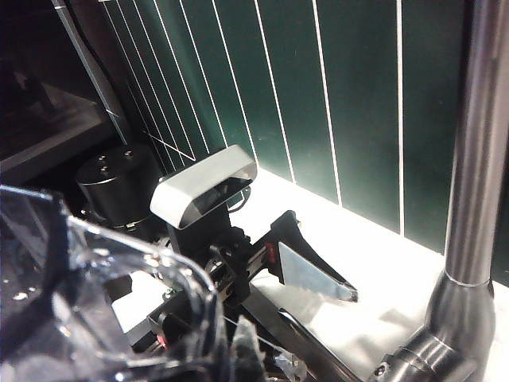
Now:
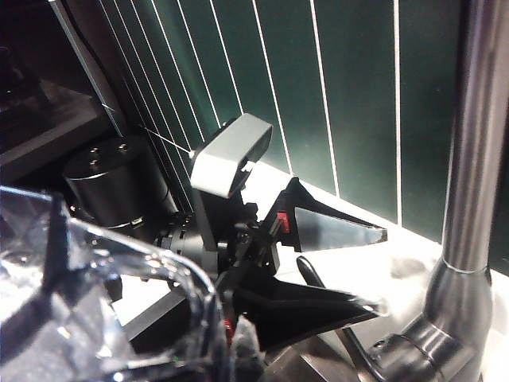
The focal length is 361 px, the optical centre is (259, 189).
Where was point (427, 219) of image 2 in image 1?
[431, 230]
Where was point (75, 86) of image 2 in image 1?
[80, 92]
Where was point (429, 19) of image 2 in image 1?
[432, 34]
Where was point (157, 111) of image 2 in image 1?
[161, 118]
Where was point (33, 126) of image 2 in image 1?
[38, 132]
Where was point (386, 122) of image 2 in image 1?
[388, 133]
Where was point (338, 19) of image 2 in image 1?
[342, 32]
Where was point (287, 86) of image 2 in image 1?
[291, 96]
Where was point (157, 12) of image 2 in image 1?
[163, 21]
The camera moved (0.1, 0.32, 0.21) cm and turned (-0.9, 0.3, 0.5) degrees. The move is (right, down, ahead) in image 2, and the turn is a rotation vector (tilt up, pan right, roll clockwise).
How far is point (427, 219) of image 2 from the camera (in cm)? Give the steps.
Same point in image 1: (431, 230)
Lens distortion: small
Without the rotation = (431, 230) rotated by (0.9, -0.3, -0.5) degrees = (429, 223)
Disparity in y = 223 − 219 = 4 px, too small to triangulate
Estimated depth ≈ 32.0 cm
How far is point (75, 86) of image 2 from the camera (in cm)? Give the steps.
Same point in image 1: (80, 92)
Lens distortion: small
Without the rotation = (80, 92) rotated by (0.9, -0.3, -0.5) degrees = (76, 87)
Disparity in x = 76 − 75 = 1 px, too small to triangulate
Estimated depth ≈ 90.7 cm
